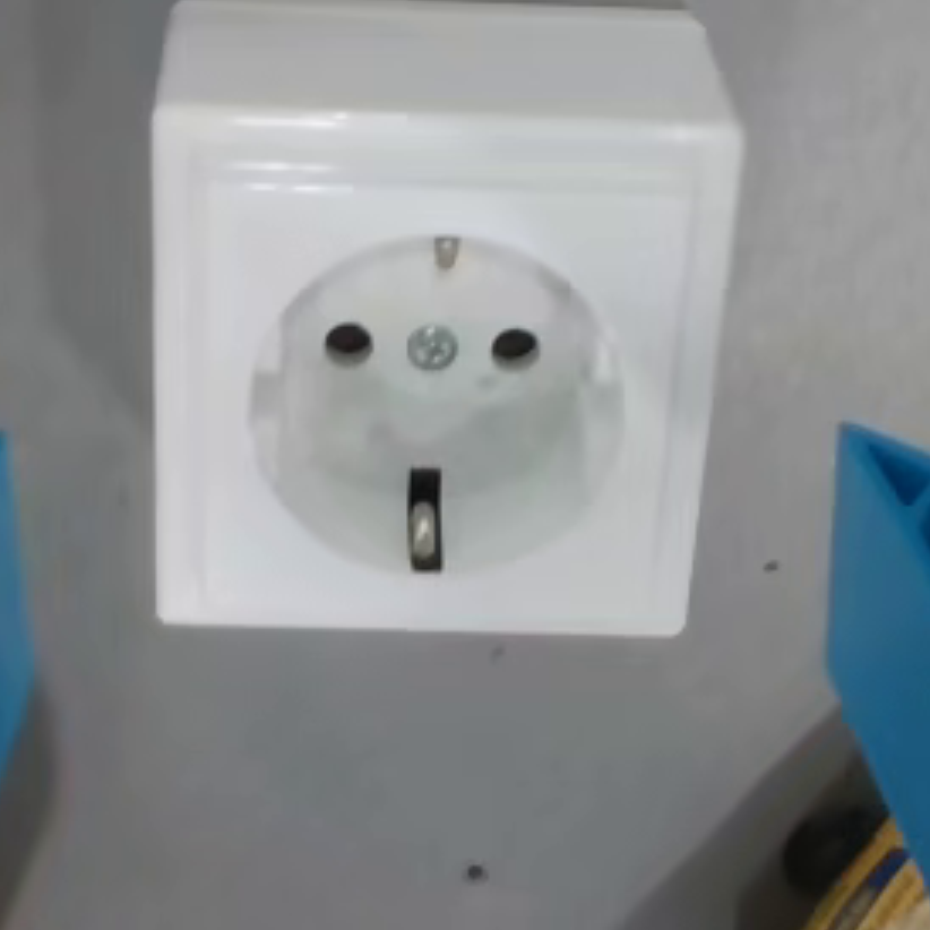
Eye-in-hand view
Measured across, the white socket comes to 5.9 cm.
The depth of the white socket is 21.0 cm.
